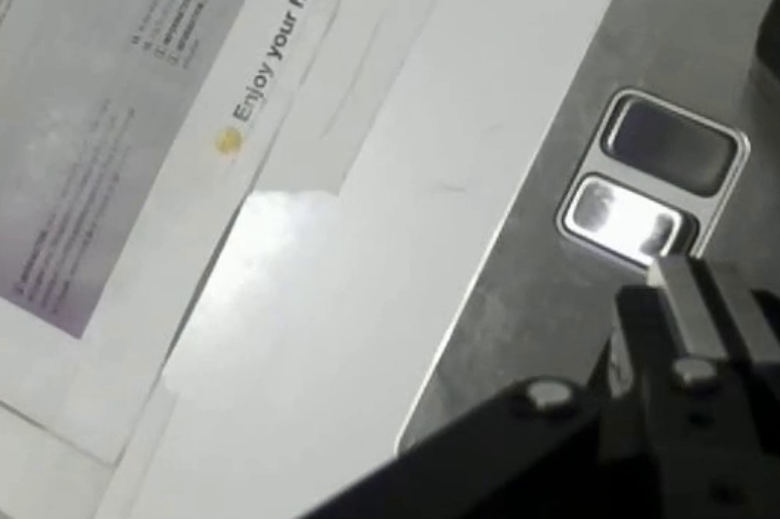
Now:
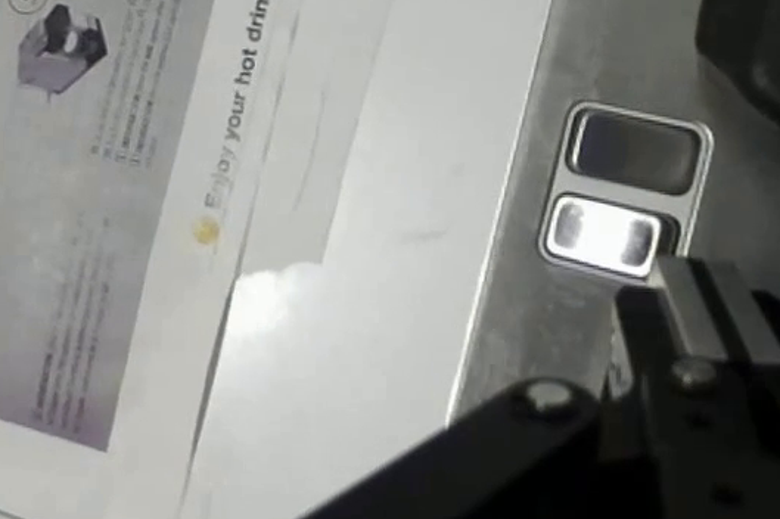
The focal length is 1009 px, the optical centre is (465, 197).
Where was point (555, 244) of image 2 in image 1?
[573, 220]
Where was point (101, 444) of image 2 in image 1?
[76, 330]
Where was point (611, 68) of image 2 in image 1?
[663, 61]
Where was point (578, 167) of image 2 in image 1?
[612, 150]
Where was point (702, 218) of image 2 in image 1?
[723, 224]
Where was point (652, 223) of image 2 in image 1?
[674, 218]
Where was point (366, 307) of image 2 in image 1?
[372, 246]
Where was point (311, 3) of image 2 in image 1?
out of view
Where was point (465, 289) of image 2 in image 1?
[474, 248]
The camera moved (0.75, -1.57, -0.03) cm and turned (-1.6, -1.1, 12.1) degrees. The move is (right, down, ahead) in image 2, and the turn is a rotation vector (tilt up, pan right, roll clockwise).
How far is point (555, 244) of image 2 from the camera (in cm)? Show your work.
In image 1: (573, 220)
Lens distortion: small
Without the rotation = (573, 220) rotated by (1.6, 1.1, -12.1) degrees = (592, 167)
Parallax in y = 167 - 244 = -77 px
Pixels from centre = 167 - 197 = -30 px
Depth = (focal length × move down - pixels from centre × move ahead) / parallax = (1009 × (-1.57) - (-30) × (-0.03)) / (-77) = (-1584.13 - 0.9) / (-77) = -1585.03 / (-77) = 20.6 cm
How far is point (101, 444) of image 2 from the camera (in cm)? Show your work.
In image 1: (76, 330)
Lens distortion: small
Without the rotation = (76, 330) rotated by (1.6, 1.1, -12.1) degrees = (133, 376)
Parallax in y = 376 - 444 = -68 px
Pixels from centre = 376 - 197 = 179 px
Depth = (focal length × move down - pixels from centre × move ahead) / parallax = (1009 × (-1.57) - 179 × (-0.03)) / (-68) = (-1584.13 - (-5.37)) / (-68) = -1578.76 / (-68) = 23.2 cm
